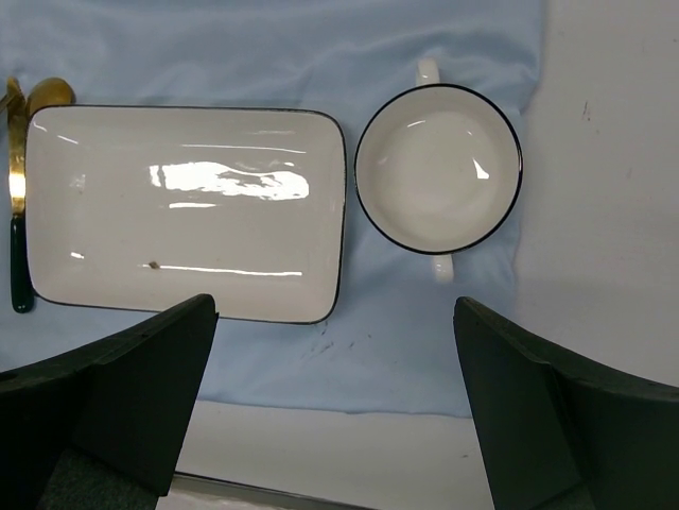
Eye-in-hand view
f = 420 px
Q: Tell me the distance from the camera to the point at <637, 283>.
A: approximately 30.6 cm
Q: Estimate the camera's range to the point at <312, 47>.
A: approximately 30.8 cm
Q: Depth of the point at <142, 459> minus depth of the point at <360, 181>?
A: approximately -17.1 cm
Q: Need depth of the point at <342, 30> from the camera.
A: approximately 30.3 cm
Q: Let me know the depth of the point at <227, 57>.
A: approximately 31.8 cm
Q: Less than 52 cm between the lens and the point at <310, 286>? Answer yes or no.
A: yes
